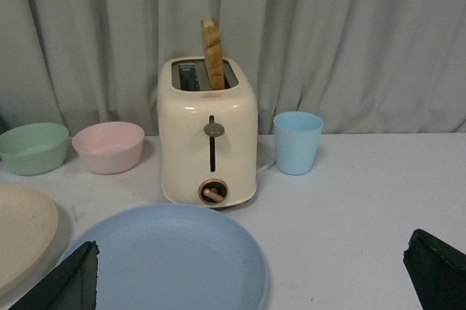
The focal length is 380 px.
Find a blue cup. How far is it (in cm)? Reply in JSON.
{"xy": [288, 132], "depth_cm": 58.1}
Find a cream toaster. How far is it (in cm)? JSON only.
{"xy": [208, 125], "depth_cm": 45.4}
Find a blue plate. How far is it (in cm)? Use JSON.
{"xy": [183, 270], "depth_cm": 43.5}
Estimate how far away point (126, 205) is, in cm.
55.2
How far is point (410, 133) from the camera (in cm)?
73.5
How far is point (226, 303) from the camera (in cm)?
39.3
